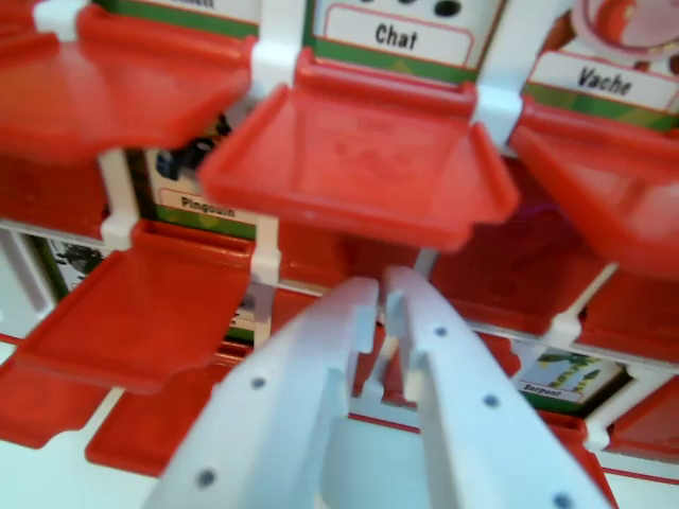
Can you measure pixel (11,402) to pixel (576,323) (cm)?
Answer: Approximately 12.6 cm.
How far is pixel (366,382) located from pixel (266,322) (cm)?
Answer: Approximately 3.2 cm.
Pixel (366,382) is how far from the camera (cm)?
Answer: Approximately 10.1 cm.
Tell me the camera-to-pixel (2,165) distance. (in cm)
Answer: Approximately 7.0 cm.
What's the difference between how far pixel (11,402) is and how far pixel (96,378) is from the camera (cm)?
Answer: Approximately 3.0 cm.
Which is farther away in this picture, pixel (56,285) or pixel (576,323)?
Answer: Pixel (56,285).
